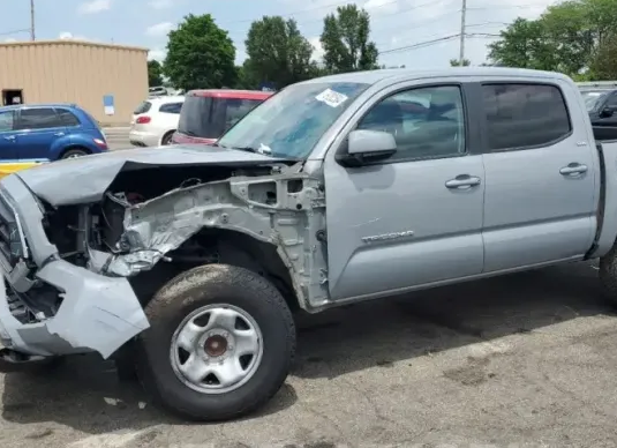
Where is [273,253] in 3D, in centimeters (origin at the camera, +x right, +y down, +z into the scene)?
(-21, 18, 449)

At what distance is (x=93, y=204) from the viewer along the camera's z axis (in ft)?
14.0

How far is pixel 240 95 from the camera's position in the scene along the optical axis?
12.3m

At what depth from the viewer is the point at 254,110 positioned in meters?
5.80

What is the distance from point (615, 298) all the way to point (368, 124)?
8.72ft

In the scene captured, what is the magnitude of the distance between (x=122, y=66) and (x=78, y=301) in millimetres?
42248

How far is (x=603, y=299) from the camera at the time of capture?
6303mm

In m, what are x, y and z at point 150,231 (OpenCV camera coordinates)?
(-0.85, 0.04, 4.07)

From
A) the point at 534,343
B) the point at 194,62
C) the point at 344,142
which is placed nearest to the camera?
the point at 344,142

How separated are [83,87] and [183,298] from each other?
134ft

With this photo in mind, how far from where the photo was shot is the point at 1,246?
4.39 m

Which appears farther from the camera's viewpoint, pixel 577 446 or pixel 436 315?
pixel 436 315

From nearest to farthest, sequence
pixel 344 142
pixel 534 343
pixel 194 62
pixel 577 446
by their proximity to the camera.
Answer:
pixel 577 446
pixel 344 142
pixel 534 343
pixel 194 62

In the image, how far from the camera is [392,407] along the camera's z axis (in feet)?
14.1

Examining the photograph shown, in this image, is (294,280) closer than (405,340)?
Yes

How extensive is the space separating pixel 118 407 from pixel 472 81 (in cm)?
308

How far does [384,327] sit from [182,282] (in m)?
2.21

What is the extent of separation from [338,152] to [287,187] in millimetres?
377

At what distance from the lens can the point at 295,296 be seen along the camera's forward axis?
470 cm

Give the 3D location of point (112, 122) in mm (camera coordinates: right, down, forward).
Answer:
(-11308, -5833, 43830)

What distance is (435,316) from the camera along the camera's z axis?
5.98m

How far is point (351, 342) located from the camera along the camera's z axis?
17.8ft
